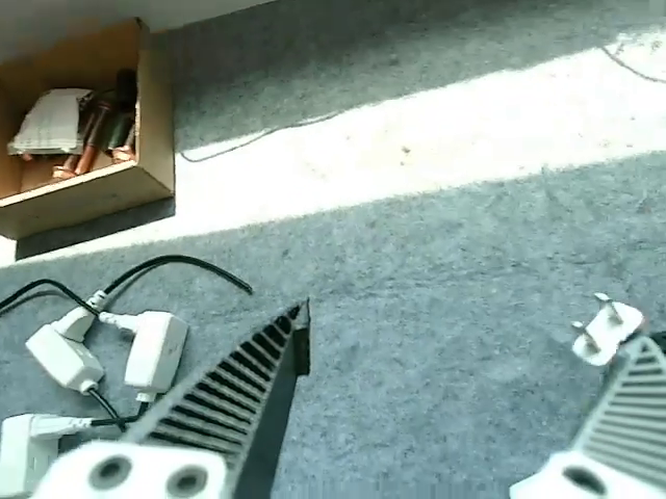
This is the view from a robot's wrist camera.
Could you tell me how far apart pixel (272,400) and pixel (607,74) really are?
Roughly 33.0 centimetres in a straight line.
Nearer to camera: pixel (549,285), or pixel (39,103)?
Pixel (549,285) sits closer.
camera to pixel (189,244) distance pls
The depth is 35.1 centimetres.
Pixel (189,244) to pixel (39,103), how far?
Around 20.0 centimetres, point to point.
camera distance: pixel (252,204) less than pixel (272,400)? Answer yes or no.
No
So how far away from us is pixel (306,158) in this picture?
The depth is 35.3 centimetres.
